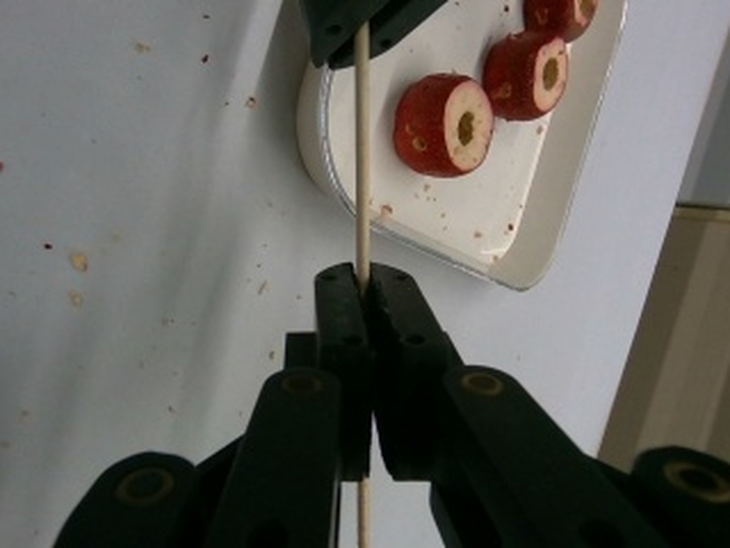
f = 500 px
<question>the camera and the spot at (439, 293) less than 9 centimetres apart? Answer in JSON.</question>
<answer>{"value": false}</answer>
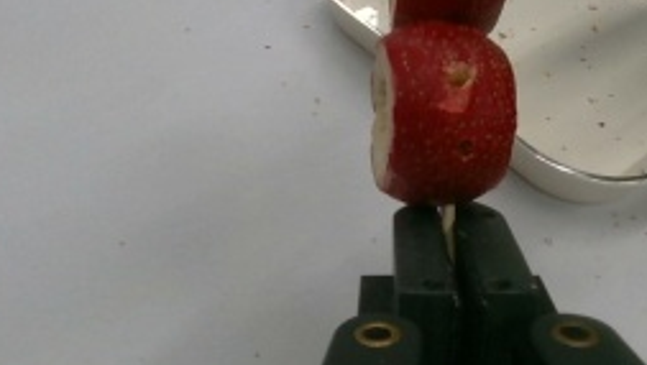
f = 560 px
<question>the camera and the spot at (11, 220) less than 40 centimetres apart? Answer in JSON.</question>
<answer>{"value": true}</answer>
